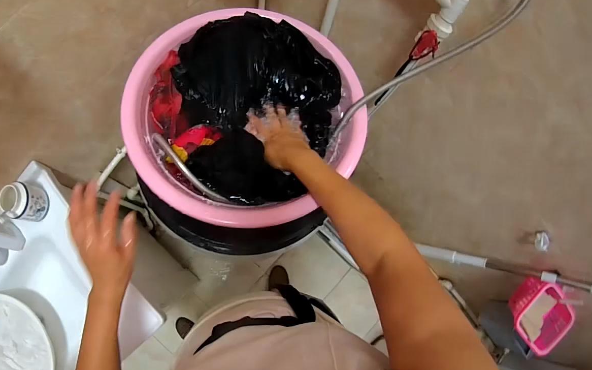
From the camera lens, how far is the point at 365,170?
1353 mm

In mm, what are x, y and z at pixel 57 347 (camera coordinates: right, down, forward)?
(-664, 471, 606)

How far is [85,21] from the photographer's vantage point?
0.436 metres

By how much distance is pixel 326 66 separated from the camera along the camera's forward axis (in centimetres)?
59.6

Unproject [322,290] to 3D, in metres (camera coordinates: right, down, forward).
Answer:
(0.139, 0.508, 1.459)

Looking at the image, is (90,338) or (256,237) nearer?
(90,338)

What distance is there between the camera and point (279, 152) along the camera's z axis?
52.7cm

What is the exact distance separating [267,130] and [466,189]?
71.6 cm

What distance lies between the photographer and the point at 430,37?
1.757ft

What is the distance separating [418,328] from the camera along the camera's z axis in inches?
10.13

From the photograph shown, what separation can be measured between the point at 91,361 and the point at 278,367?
26.7 cm

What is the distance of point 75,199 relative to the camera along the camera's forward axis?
1.130 feet

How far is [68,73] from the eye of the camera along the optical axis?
49.1cm

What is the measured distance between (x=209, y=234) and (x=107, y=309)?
29.3 cm

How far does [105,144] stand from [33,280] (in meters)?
0.476

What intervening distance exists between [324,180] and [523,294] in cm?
94.4

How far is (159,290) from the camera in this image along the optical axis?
1.150m

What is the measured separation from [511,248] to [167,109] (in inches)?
45.20

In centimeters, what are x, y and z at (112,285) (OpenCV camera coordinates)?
(-24.4, 13.7, 35.4)
